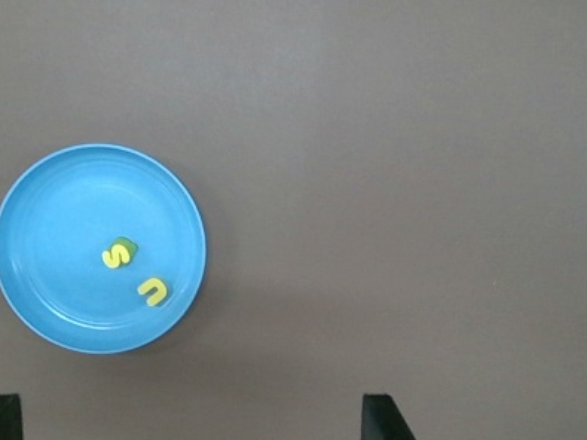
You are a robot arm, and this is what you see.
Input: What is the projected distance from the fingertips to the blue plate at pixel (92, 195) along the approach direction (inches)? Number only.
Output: 15.4
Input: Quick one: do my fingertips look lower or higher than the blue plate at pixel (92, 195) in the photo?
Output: Lower.
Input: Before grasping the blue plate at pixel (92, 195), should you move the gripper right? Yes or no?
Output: No.
